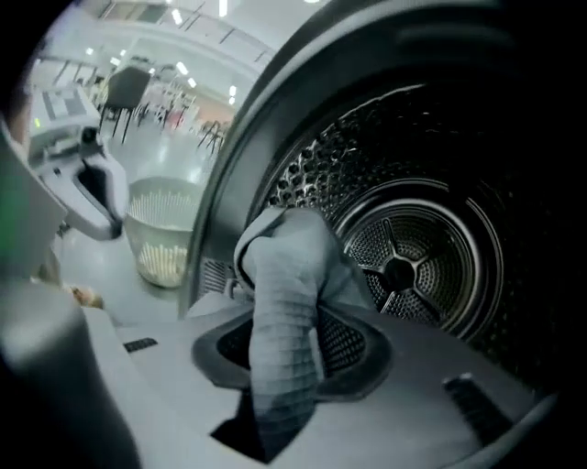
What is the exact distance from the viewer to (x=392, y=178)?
35.7cm

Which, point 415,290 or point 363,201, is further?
point 363,201

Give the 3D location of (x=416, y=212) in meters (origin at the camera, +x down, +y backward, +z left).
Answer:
(-0.055, -0.335, -0.375)

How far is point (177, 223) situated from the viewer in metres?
0.521

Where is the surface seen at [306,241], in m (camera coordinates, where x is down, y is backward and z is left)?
(0.008, -0.104, -0.010)

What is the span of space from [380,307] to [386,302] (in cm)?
2.6

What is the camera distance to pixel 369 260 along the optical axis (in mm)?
429

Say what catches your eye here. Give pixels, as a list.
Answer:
- grey garment (284, 293)

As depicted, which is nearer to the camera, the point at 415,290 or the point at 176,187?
the point at 415,290

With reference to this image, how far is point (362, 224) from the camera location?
0.468 meters

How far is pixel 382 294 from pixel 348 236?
232mm

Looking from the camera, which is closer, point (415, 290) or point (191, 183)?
point (415, 290)

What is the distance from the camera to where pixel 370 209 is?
436mm

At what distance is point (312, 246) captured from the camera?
0.336ft

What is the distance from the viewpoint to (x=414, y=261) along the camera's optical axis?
320 mm

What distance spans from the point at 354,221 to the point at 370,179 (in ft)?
0.514

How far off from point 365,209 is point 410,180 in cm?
17.2

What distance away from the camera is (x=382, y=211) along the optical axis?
41.8cm
